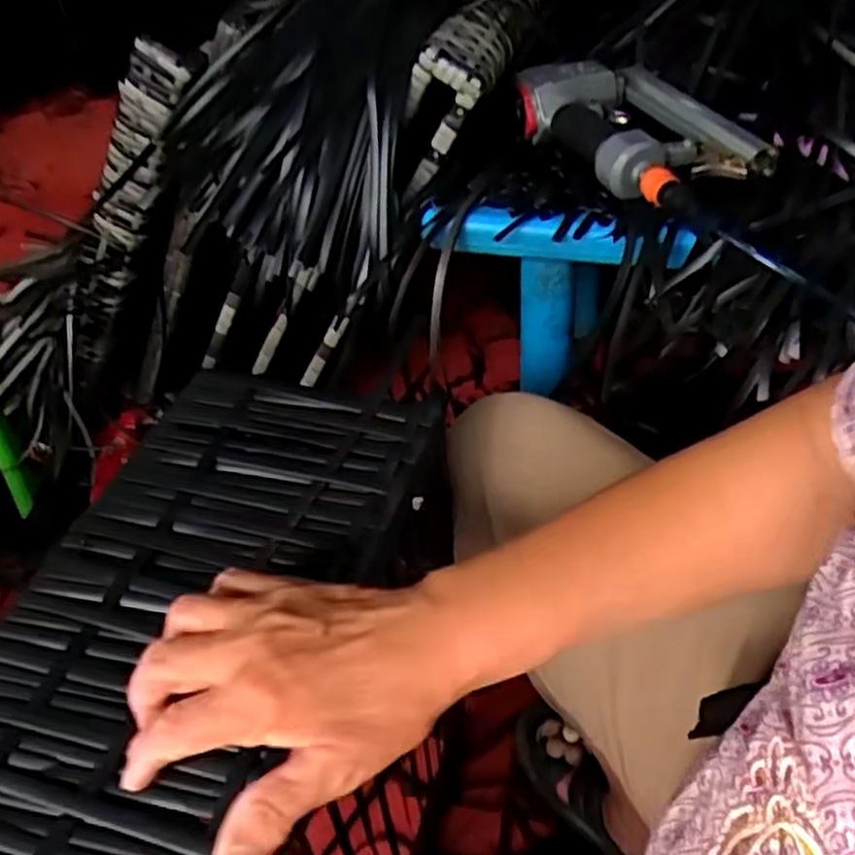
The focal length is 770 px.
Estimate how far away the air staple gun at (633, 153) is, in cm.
70.6
